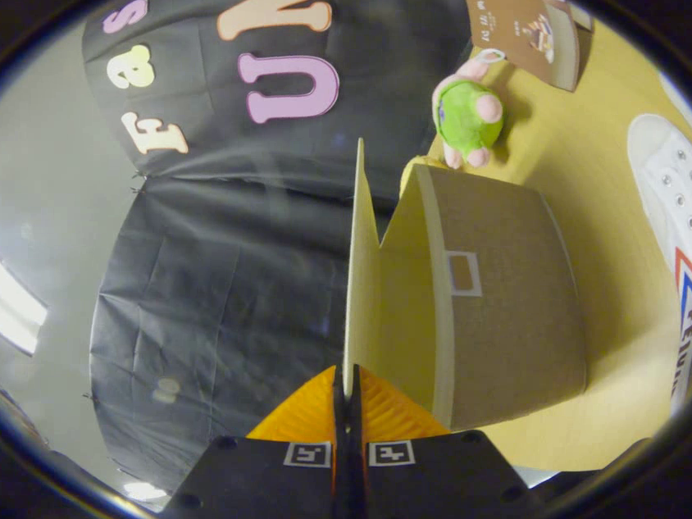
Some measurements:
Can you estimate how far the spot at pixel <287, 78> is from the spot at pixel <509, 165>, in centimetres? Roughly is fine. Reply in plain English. The vector from the spot at pixel <509, 165> to the spot at pixel <287, 78> has a length of 69 cm.
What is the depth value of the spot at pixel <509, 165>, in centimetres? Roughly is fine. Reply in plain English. From the lens, the spot at pixel <509, 165> is about 32 cm away.
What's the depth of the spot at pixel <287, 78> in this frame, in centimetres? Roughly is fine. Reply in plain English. From the look of it, the spot at pixel <287, 78> is 62 cm from the camera.
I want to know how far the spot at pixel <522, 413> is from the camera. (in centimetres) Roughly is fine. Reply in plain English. In this image, the depth of the spot at pixel <522, 413> is roughly 13 cm.
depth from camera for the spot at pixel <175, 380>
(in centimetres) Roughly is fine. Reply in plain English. The scene depth at the spot at pixel <175, 380> is 73 cm.
